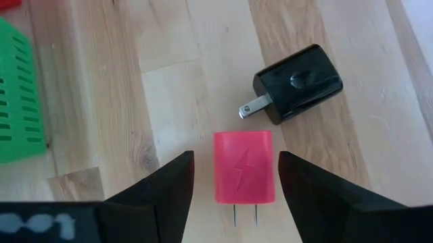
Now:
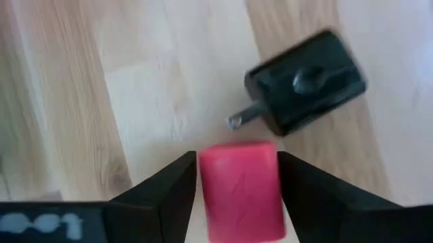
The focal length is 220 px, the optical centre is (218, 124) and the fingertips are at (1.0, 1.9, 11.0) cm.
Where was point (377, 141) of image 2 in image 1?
[356, 132]
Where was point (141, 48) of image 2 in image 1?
[172, 54]
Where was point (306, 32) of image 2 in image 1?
[301, 47]
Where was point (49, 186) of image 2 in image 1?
[89, 163]
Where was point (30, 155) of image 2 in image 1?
[76, 138]
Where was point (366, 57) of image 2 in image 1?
[345, 66]
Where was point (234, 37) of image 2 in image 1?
[245, 49]
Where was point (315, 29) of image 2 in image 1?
[307, 45]
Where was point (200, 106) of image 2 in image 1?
[217, 102]
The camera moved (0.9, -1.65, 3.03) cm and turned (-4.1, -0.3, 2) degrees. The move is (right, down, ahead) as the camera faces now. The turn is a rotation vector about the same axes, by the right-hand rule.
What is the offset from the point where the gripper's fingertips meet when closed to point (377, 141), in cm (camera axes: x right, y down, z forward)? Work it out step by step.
Same point in image 1: (356, 132)
Lens distortion: small
Without the rotation = (356, 132) rotated by (4.1, 0.3, -2) degrees = (358, 111)
Disparity in y = 111 - 141 = -30 px
Pixels from centre = 111 - 124 = -13 px
Depth = (focal length · move down - pixels from centre · move ahead) / disparity = (220 · (-1.65) - (-13) · 3.03) / (-30) = (-363 - (-39.39)) / (-30) = -323.61 / (-30) = 10.8 cm
Right of the camera = (x - centre x) · depth / focal length = (377 - 218) · 10.8 / 220 = 7.8 cm
Down from the camera = (y - centre y) · depth / focal length = (141 - 124) · 10.8 / 220 = 0.8 cm
From the fingertips = (right, down, depth) - fingertips = (7.8, 0.8, 10.8) - (1.0, 1.9, 11.0) = (6.8, -1.1, -0.2) cm
Between the fingers? no
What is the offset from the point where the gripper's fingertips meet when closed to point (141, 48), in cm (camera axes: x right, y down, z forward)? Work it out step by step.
Same point in image 1: (172, 54)
Lens distortion: small
Without the rotation = (172, 54) rotated by (4.1, 0.3, -2) degrees = (169, 38)
Disparity in x = 169 - 141 = 28 px
Pixels from centre = 169 - 218 = -49 px
Depth = (focal length · move right - pixels from centre · move ahead) / disparity = (220 · 0.9 - (-49) · 3.03) / 28 = (198 - (-148.47)) / 28 = 346.47 / 28 = 12.4 cm
Right of the camera = (x - centre x) · depth / focal length = (141 - 218) · 12.4 / 220 = -4.3 cm
Down from the camera = (y - centre y) · depth / focal length = (48 - 124) · 12.4 / 220 = -4.3 cm
From the fingertips = (right, down, depth) - fingertips = (-4.3, -4.3, 12.4) - (1.0, 1.9, 11.0) = (-5.3, -6.2, 1.4) cm
Between the fingers? no
